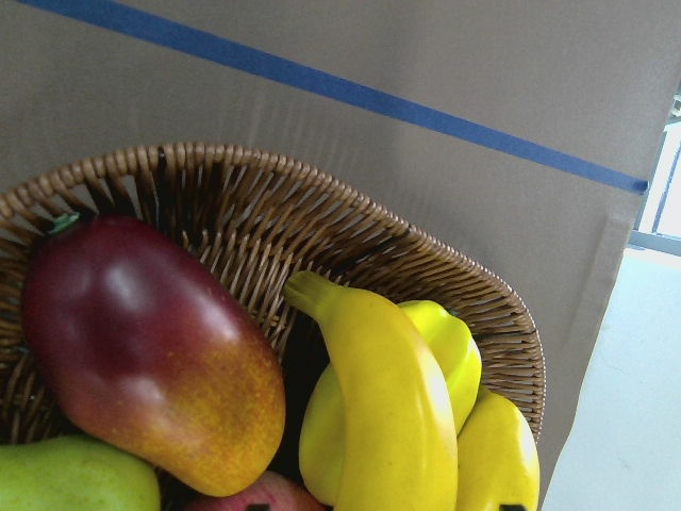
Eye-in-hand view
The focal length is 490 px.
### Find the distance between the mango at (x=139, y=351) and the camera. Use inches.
6.0in

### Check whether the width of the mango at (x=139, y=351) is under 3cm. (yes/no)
no

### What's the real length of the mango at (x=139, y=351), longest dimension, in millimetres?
110mm

